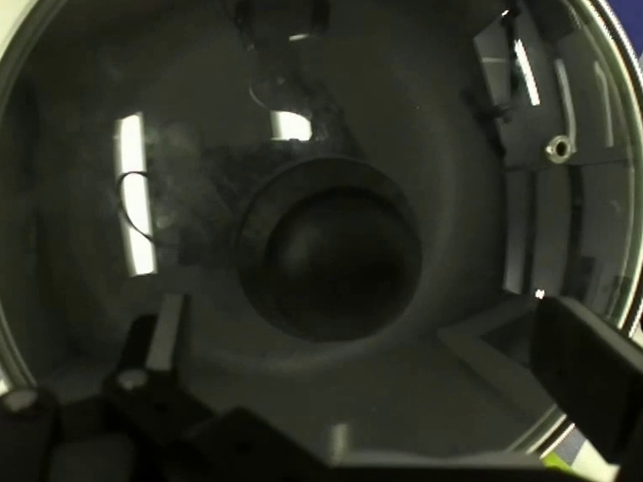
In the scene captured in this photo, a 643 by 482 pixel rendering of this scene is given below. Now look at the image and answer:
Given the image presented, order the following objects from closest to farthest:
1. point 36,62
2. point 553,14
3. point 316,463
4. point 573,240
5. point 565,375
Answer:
point 316,463, point 565,375, point 36,62, point 553,14, point 573,240

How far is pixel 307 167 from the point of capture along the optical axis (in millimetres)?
194

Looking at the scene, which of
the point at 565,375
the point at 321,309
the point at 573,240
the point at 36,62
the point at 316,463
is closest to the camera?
the point at 316,463

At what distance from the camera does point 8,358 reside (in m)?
0.220

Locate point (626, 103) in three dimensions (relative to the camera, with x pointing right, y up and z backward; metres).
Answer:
(0.104, 0.047, -0.230)

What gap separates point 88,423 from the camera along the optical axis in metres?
0.106

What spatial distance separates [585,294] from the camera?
0.253 meters

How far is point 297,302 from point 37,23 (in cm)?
12.9

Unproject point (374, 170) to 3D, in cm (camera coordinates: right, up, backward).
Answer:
(1.6, 2.2, -19.5)

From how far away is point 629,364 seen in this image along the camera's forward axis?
13.5 cm

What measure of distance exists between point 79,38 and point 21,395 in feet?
0.499

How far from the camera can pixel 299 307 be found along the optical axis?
0.603 ft

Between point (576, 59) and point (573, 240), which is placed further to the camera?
point (573, 240)

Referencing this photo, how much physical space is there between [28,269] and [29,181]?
0.034 metres

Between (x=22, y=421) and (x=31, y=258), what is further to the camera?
(x=31, y=258)

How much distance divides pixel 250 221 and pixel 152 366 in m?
0.081

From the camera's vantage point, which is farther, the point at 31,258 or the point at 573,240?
the point at 573,240

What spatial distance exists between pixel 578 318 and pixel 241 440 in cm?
9.4

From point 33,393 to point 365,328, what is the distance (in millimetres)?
106

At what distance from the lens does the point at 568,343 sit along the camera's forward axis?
153 mm

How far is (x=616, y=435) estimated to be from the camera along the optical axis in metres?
0.137

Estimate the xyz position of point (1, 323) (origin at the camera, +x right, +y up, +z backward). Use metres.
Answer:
(-0.119, -0.031, -0.218)

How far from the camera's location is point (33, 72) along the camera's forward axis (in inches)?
8.16
